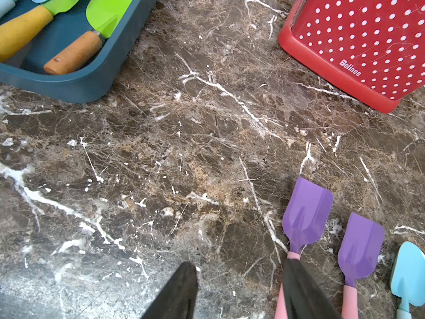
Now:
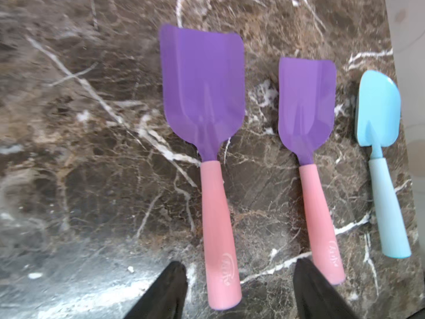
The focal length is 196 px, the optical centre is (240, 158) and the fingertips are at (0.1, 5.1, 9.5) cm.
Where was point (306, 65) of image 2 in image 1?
[365, 221]
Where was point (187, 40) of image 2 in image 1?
[306, 187]
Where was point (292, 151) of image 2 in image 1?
[342, 272]
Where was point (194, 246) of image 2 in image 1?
[268, 301]
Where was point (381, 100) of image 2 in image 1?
[415, 267]
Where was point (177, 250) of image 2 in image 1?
[258, 297]
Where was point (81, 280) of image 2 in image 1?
[212, 284]
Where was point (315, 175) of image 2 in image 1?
[354, 297]
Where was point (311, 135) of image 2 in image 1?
[357, 267]
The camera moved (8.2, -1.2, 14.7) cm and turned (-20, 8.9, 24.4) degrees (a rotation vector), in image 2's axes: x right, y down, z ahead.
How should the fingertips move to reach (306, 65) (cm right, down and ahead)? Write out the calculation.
Match in image 1: (365, 221)
Lens distortion: small, but non-square pixels can throw off triangulation
Depth: about 19.3 cm
Right of the camera: about 6.5 cm
Down from the camera: about -8.5 cm
From the fingertips = (right, down, depth) - fingertips = (6.5, -8.5, 19.3) - (0.1, 5.1, 9.5) = (6.4, -13.6, 9.8) cm
Would the fingertips close on that exact spot? no
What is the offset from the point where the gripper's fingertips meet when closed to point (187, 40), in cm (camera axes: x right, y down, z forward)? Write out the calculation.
Match in image 1: (306, 187)
Lens distortion: small
Corrected for the turn = (306, 187) rotated by (20, -8.9, -24.4) degrees = (267, 96)
Disparity in x = 267 - 187 = 80 px
Pixels from centre = 267 - 240 = 27 px
Depth = (focal length * move right - pixels from centre * move ahead) / disparity = (196 * 8.2 - 27 * 14.7) / 80 = (1607.2 - 396.9) / 80 = 1210.3 / 80 = 15.1 cm
Right of the camera: about -4.1 cm
Down from the camera: about -8.5 cm
From the fingertips = (right, down, depth) - fingertips = (-4.1, -8.5, 15.1) - (0.1, 5.1, 9.5) = (-4.2, -13.6, 5.6) cm
Would the fingertips close on that exact spot? no
